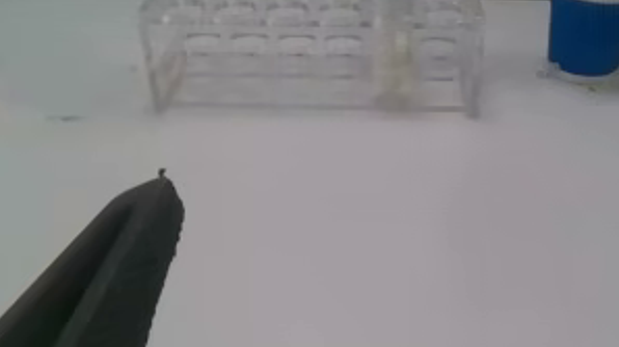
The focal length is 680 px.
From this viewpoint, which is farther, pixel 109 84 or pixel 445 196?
pixel 109 84

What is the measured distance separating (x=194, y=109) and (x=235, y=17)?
0.08 m

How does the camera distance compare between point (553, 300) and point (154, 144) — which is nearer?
point (553, 300)

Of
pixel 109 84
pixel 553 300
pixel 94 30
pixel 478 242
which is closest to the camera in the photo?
pixel 553 300

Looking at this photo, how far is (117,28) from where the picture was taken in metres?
0.65

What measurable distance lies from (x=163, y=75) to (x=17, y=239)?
0.563 ft

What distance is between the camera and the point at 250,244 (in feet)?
1.26

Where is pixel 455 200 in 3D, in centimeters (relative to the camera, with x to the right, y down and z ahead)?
(9.1, 1.7, 40.8)

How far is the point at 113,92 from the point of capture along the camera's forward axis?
1.786ft

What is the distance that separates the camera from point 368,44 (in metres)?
0.50

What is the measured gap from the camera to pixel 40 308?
3.58 inches

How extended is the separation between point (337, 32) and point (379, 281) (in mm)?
228

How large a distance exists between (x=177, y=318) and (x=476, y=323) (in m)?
0.15

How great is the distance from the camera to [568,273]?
1.148 ft

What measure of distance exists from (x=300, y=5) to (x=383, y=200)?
189mm

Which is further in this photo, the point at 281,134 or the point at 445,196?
the point at 281,134

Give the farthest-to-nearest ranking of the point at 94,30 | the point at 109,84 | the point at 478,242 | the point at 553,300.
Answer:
the point at 94,30
the point at 109,84
the point at 478,242
the point at 553,300

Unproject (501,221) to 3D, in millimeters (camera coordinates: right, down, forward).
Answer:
(114, 28, 389)

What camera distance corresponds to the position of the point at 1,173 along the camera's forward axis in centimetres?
45.6

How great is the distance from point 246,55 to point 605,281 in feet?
1.02

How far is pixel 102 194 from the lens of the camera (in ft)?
1.42

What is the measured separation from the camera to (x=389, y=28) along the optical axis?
0.49 meters

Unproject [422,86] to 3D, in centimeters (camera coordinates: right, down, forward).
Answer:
(8.9, -6.7, 52.3)
